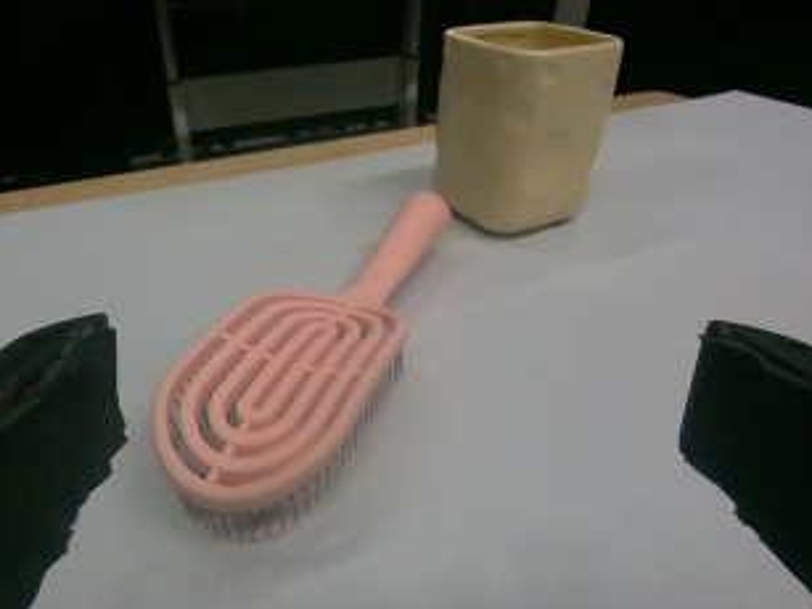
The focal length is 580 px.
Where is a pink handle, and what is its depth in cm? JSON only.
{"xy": [413, 231], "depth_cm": 30.6}
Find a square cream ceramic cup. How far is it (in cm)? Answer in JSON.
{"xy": [530, 72], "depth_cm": 30.0}
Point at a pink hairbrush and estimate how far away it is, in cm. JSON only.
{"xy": [273, 390], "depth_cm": 20.9}
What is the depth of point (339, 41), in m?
1.751
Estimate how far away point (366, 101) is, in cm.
189.4
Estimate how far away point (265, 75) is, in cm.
170.1
